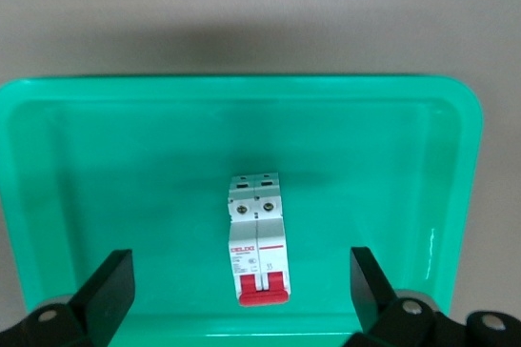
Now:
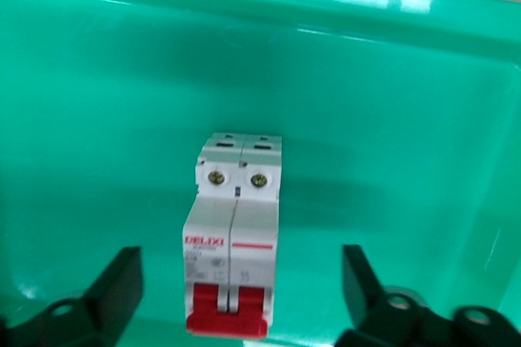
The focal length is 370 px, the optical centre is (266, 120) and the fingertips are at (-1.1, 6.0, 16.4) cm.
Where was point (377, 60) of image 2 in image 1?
[333, 114]
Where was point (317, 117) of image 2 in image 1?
[299, 156]
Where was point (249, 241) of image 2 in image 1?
[269, 245]
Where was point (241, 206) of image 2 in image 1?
[260, 224]
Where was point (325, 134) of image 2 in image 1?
[306, 166]
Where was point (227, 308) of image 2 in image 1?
[261, 287]
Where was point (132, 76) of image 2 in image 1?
[173, 150]
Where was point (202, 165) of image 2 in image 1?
[231, 203]
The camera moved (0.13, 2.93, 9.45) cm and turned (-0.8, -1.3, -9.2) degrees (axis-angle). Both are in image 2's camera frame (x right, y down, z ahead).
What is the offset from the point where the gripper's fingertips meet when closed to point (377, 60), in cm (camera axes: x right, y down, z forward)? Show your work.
Same point in image 1: (333, 114)
Lens distortion: small
Without the rotation = (333, 114) rotated by (0.8, 1.3, 9.2) degrees = (342, 120)
Shift in y = 120 - 60 = 60 px
Pixels from centre = 120 - 120 = 0 px
Depth = (focal length * move down - pixels from centre * move ahead) / shift = (370 * 2.93 - 0 * 9.45) / 60 = (1084.1 - 0) / 60 = 1084.1 / 60 = 18.1 cm
Right of the camera = (x - centre x) * depth / focal length = (377 - 266) * 18.1 / 370 = 5.4 cm
Down from the camera = (y - centre y) * depth / focal length = (60 - 120) * 18.1 / 370 = -2.9 cm
From the fingertips = (right, down, depth) - fingertips = (5.4, -2.9, 18.1) - (-1.1, 6.0, 16.4) = (6.5, -8.9, 1.7) cm
Between the fingers? no
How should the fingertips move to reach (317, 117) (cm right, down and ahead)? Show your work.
Same point in image 1: (299, 156)
Lens distortion: small
Without the rotation = (299, 156) rotated by (0.8, 1.3, 9.2) degrees = (302, 156)
Shift in y = 156 - 117 = 39 px
Pixels from centre = 156 - 120 = 36 px
Depth = (focal length * move down - pixels from centre * move ahead) / shift = (370 * 2.93 - 36 * 9.45) / 39 = (1084.1 - 340.2) / 39 = 743.9 / 39 = 19.1 cm
Right of the camera = (x - centre x) * depth / focal length = (317 - 266) * 19.1 / 370 = 2.6 cm
Down from the camera = (y - centre y) * depth / focal length = (117 - 120) * 19.1 / 370 = -0.2 cm
From the fingertips = (right, down, depth) - fingertips = (2.6, -0.2, 19.1) - (-1.1, 6.0, 16.4) = (3.7, -6.2, 2.7) cm
Between the fingers? no
